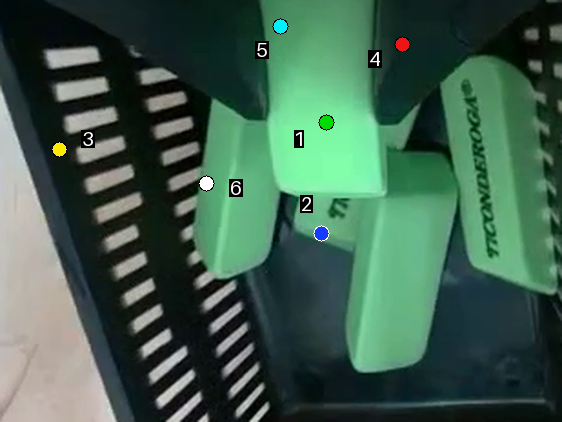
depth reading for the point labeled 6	153 mm
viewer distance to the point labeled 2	158 mm
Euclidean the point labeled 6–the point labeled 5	64 mm
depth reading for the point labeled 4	72 mm
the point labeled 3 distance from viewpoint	131 mm
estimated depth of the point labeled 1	102 mm
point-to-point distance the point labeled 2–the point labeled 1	60 mm
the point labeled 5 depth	96 mm
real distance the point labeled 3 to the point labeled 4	84 mm
